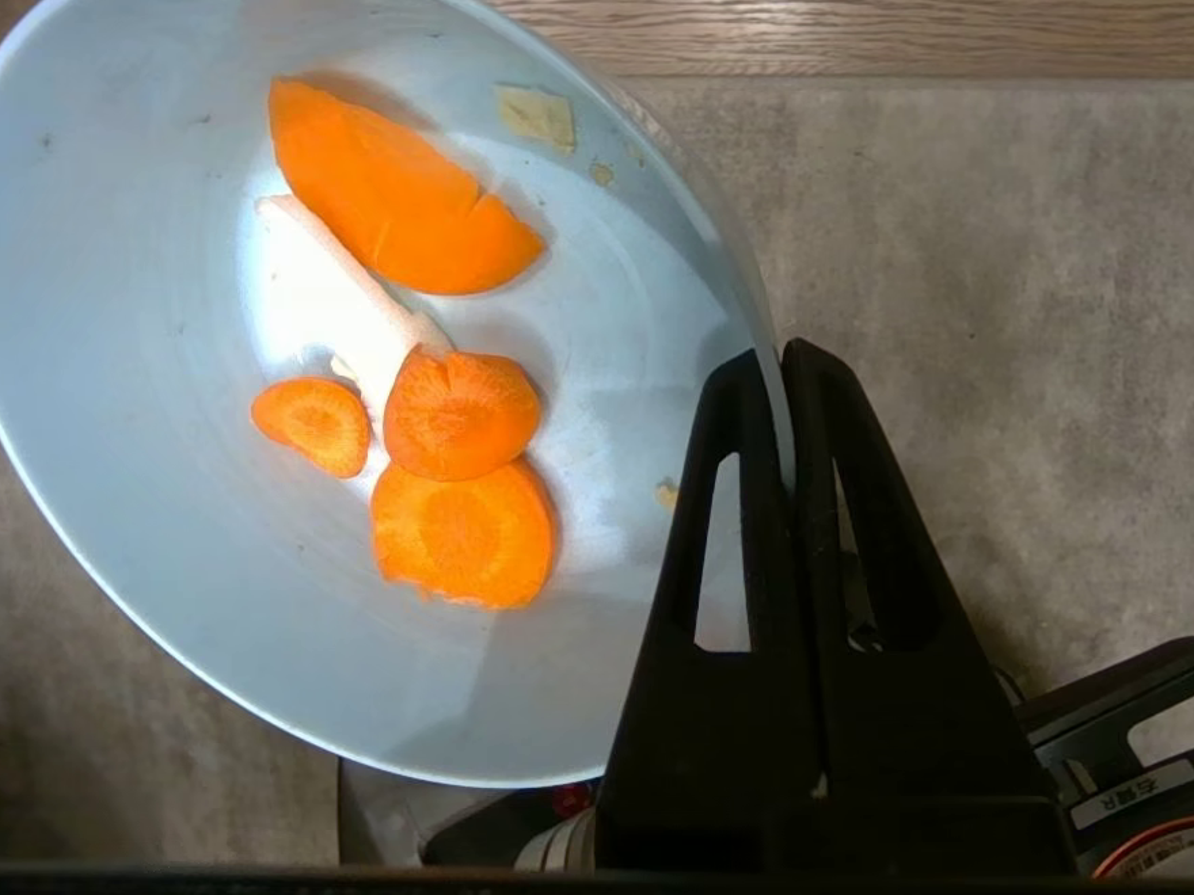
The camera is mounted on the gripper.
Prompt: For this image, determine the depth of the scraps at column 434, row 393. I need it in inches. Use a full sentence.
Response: The z-distance from the camera to the scraps at column 434, row 393 is 5.5 inches.

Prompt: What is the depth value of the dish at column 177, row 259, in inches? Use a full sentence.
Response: In this image, the depth of the dish at column 177, row 259 is roughly 5.5 inches.

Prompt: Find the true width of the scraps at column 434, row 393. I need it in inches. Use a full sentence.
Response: The width of the scraps at column 434, row 393 is 0.9 inches.

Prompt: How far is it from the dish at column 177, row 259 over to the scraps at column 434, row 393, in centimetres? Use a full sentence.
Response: The estimated distance from the scraps at column 434, row 393 to the dish at column 177, row 259 is 4.6 centimetres.

